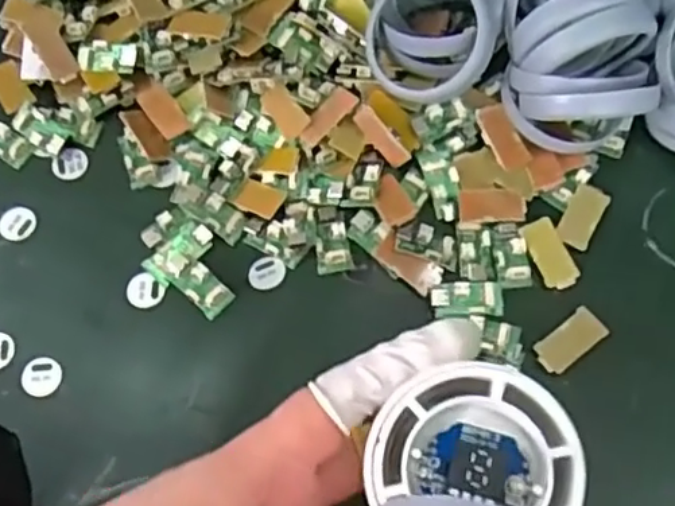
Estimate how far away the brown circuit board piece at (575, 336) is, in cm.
33.2
